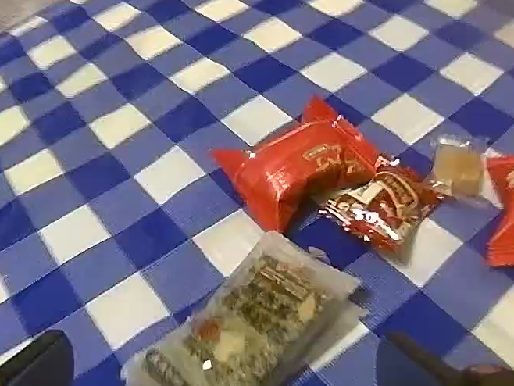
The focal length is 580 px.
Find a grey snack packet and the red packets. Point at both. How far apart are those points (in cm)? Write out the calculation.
Grey snack packet: at (238, 348), depth: about 19.5 cm
Red packets: at (305, 173), depth: about 24.1 cm
Difference in the image plane: about 6.8 cm
Depth difference = 24.1 - 19.5 = 4.6 cm
Distance = sqrt(difference in the image plane^2 + depth difference^2) = sqrt(6.8^2 + 4.6^2) = 8.2 cm
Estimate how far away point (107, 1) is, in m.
0.422
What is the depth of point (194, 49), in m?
0.357
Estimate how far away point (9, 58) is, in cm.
39.5
